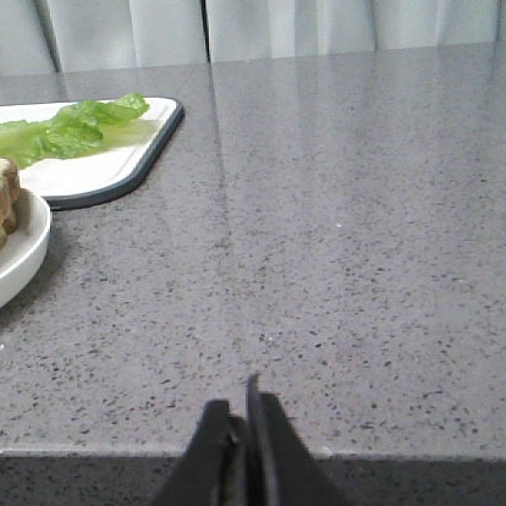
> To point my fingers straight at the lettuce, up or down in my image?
up
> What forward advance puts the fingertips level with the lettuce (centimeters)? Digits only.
36.7
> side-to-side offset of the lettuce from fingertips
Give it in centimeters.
left: 11.7
